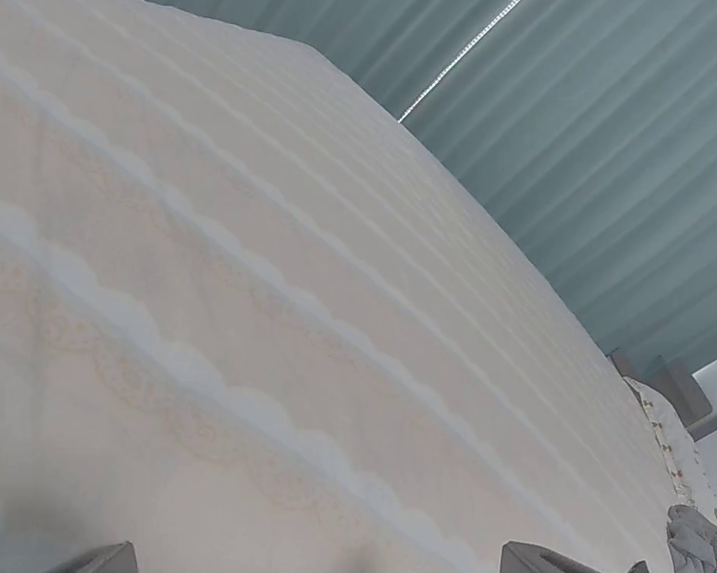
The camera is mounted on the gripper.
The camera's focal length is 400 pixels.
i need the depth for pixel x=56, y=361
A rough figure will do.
4 inches
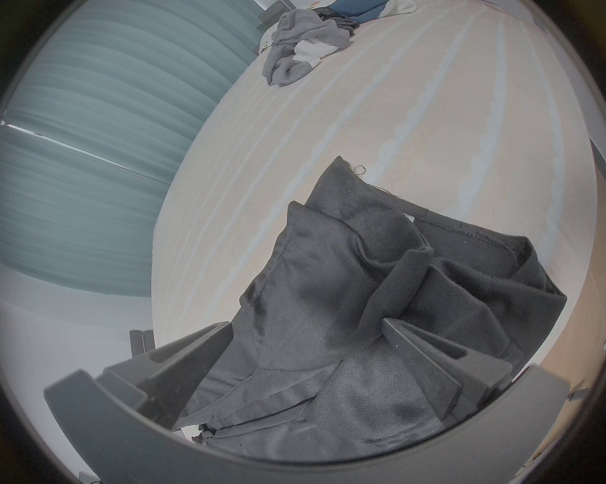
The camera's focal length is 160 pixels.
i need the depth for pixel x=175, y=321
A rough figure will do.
14 inches
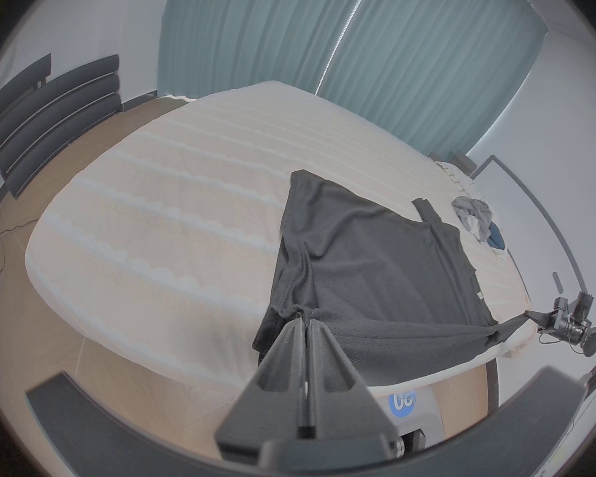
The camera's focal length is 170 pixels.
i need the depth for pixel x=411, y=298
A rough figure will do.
9 inches
